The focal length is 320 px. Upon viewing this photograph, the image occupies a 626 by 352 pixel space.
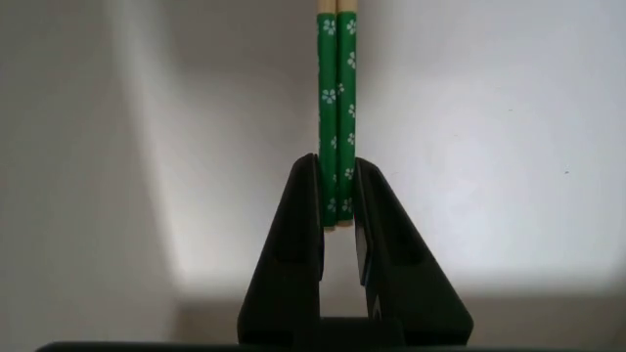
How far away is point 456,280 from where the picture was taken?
0.718 feet

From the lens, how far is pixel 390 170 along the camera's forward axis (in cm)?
19.0

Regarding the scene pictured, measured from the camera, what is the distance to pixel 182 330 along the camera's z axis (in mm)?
223

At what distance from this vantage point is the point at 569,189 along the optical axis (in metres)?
0.189

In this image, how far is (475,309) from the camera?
0.754 feet

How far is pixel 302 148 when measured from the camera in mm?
183

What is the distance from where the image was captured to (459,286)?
0.221m

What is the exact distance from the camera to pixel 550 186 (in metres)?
0.189
